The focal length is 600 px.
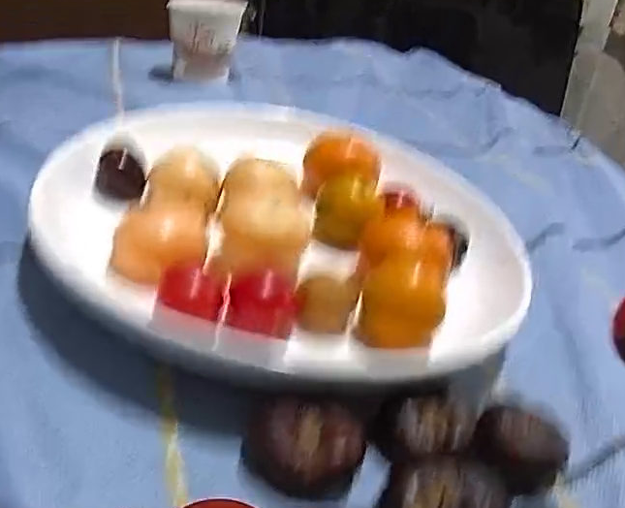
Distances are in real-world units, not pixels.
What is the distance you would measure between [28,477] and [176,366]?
7.9cm

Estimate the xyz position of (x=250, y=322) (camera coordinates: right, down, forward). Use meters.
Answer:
(-0.025, 0.027, 0.237)

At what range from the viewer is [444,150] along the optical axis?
535mm

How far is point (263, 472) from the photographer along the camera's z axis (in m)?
0.196

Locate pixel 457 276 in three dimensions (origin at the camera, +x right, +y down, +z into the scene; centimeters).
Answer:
(8.2, 1.0, 32.9)

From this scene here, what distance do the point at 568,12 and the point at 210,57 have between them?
150.2 cm

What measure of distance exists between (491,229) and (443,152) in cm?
20.2

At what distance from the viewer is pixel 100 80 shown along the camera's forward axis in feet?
1.758

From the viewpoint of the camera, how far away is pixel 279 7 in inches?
52.37

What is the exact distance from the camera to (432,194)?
0.381 metres

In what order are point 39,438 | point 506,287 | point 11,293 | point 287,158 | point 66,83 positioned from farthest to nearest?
point 66,83 > point 287,158 > point 506,287 > point 11,293 > point 39,438

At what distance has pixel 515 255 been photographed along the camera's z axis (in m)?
0.316

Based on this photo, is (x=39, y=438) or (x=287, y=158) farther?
(x=287, y=158)

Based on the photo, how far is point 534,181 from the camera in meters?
0.485

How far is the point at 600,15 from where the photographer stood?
164.1cm

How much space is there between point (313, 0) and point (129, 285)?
4.109ft

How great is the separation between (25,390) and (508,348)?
235mm

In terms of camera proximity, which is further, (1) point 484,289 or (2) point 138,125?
(2) point 138,125

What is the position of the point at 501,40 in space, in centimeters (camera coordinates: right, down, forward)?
(55.0, -62.9, 158.6)

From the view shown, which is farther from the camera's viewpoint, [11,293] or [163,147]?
[163,147]

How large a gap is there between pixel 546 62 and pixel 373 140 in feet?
5.073

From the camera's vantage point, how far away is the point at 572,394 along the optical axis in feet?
0.916

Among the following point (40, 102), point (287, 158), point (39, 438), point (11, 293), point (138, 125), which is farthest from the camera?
point (40, 102)
